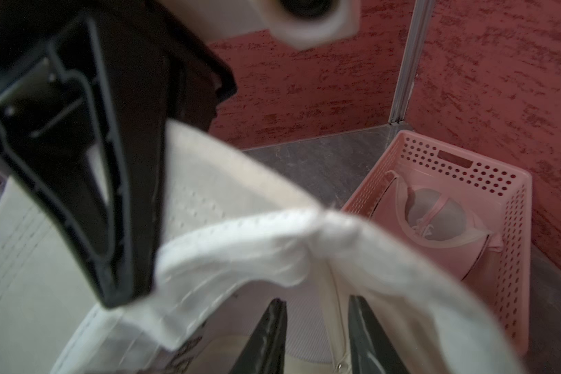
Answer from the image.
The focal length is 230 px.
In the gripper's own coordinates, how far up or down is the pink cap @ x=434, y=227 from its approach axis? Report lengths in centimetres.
down 18.1

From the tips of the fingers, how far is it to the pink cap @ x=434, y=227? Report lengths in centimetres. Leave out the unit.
41.0

